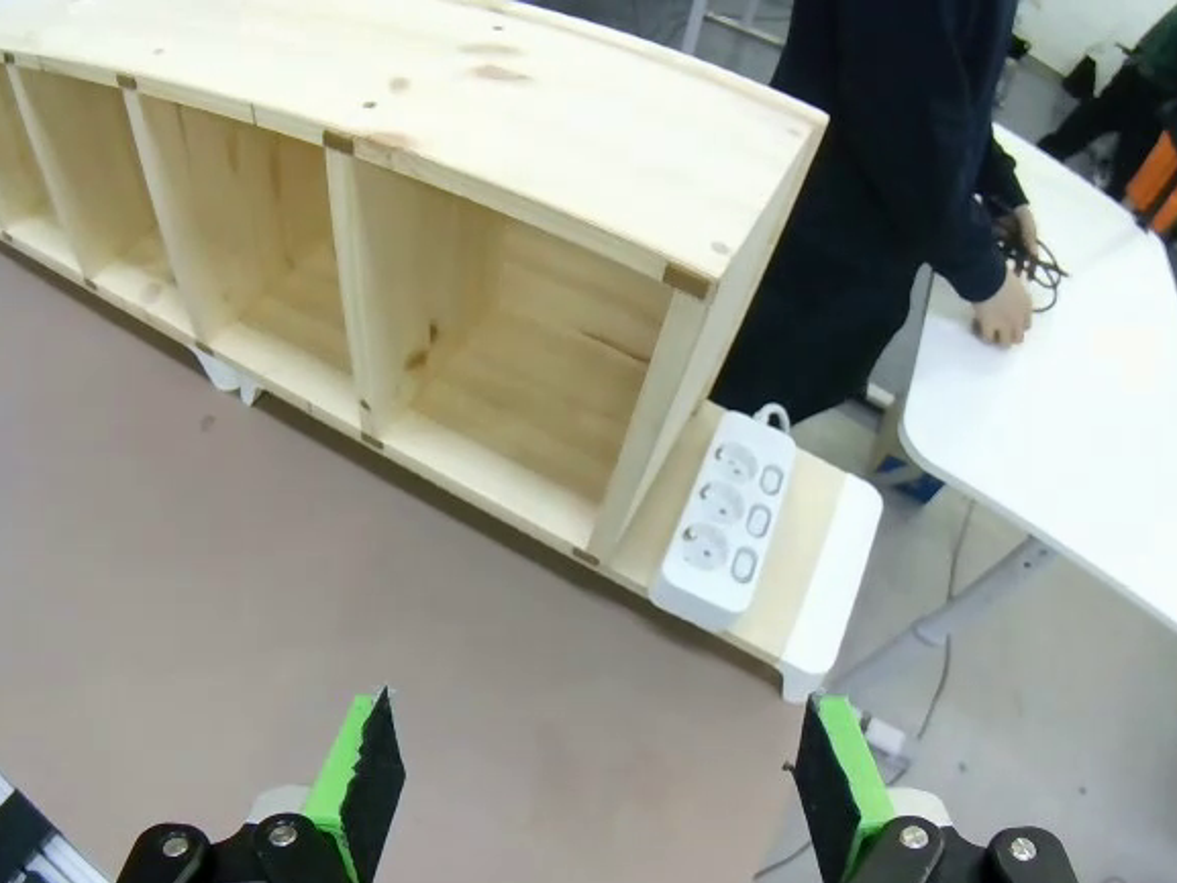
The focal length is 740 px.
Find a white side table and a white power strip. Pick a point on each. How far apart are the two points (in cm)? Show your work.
White side table: at (1118, 449), depth ≈ 83.1 cm
White power strip: at (731, 510), depth ≈ 54.7 cm
Gap in the image plane ≈ 65.7 cm
Depth gap = 83.1 - 54.7 = 28.4 cm
Total distance = √(gap in the image plane² + depth gap²) = √(65.7² + 28.4²) = 71.6 cm
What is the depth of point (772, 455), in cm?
58.4
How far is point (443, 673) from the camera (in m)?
0.54
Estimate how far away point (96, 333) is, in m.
0.66
